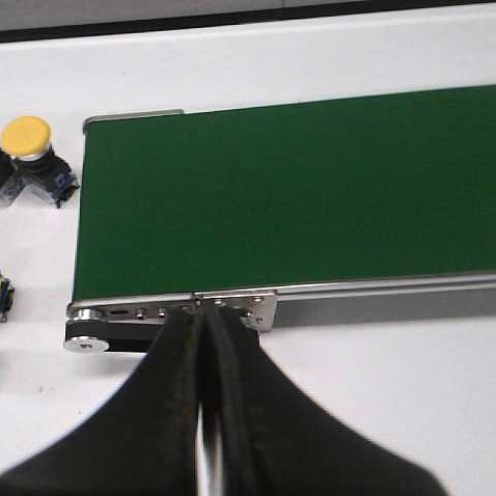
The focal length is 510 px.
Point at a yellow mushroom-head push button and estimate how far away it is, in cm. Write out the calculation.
Location: (47, 173)
Edges: (14, 119), (68, 200)
Size in the image = √((68 − 14)² + (200 − 119)²) = 97 px
Physical size ≈ 8.0 cm
Distance from the camera = focal length × physical size / size in the image = 510 × 8.0 / 97 = 42.1 cm
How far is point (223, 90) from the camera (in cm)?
49.3
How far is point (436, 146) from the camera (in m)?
0.356
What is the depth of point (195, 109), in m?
0.484
